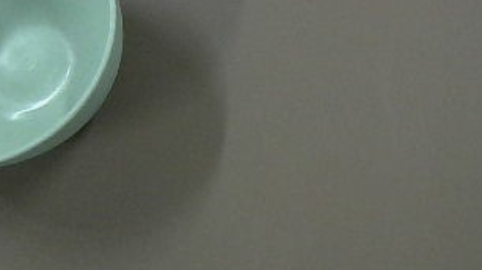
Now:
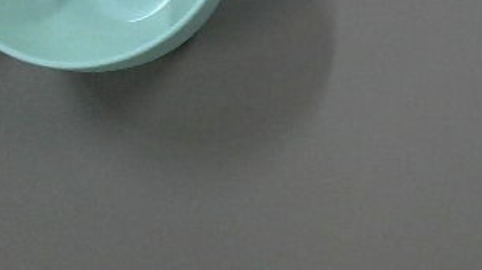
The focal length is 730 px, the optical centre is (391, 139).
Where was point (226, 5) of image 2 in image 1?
[119, 93]
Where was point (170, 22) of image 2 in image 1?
[64, 112]
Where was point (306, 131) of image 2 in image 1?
[196, 213]
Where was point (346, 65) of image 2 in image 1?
[234, 147]
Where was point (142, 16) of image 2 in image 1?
[36, 107]
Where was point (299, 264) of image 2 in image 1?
out of view
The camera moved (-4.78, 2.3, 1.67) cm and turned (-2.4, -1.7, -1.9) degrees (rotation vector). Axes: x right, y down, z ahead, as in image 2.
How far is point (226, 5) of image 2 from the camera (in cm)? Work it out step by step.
Match in image 1: (119, 93)
Lens distortion: small
With the camera's turn undone = (119, 93) rotated by (2.4, 1.7, 1.9) degrees = (145, 54)
Shift in x = 145 - 226 = -81 px
Pixels from centre = 145 - 391 = -246 px
Depth = (focal length · move right - pixels from centre · move ahead) / shift = (730 · (-4.78) - (-246) · 1.67) / (-81) = (-3489.4 - (-410.82)) / (-81) = -3078.58 / (-81) = 38.0 cm
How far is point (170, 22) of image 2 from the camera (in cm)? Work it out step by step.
Match in image 1: (64, 112)
Lens distortion: small
With the camera's turn undone = (64, 112) rotated by (2.4, 1.7, 1.9) degrees = (90, 71)
Shift in x = 90 - 170 = -80 px
Pixels from centre = 90 - 391 = -301 px
Depth = (focal length · move right - pixels from centre · move ahead) / shift = (730 · (-4.78) - (-301) · 1.67) / (-80) = (-3489.4 - (-502.67)) / (-80) = -2986.73 / (-80) = 37.3 cm
